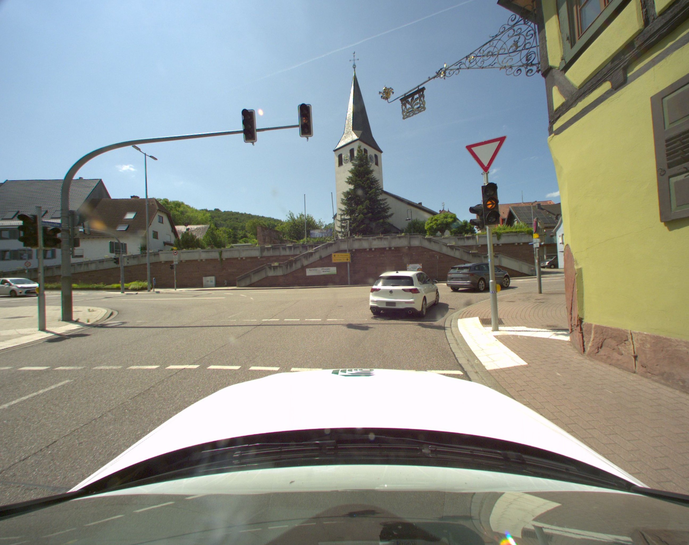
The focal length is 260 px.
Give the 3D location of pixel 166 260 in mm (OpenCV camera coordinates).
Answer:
(-22786, -1283, 32089)

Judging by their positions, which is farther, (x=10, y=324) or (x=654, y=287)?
(x=10, y=324)

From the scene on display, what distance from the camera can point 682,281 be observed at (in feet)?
8.78

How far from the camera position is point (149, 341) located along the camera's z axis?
19.8 feet

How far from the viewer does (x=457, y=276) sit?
47.0ft

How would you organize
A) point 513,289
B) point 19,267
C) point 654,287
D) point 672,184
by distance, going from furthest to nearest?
point 19,267 > point 513,289 > point 654,287 > point 672,184

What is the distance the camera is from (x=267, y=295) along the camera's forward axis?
17342 millimetres

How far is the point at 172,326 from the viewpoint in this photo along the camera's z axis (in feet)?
24.8

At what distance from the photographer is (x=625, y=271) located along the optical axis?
323cm

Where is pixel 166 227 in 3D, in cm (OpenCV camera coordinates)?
(-3050, -714, 4287)

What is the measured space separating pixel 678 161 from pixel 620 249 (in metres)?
1.08

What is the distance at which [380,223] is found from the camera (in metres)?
34.0

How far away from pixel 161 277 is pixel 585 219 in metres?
39.4

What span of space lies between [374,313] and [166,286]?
34.2 meters

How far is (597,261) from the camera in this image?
3600 mm

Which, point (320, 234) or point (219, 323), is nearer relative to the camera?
point (219, 323)

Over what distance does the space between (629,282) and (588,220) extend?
3.23 feet

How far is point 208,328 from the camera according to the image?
283 inches

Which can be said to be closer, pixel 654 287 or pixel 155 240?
pixel 654 287

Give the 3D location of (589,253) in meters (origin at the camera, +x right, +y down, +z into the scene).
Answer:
(3.46, -0.25, 3.71)

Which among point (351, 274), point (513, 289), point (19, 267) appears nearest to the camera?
point (513, 289)

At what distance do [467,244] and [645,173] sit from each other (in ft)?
102

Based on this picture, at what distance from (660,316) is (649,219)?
3.53 ft
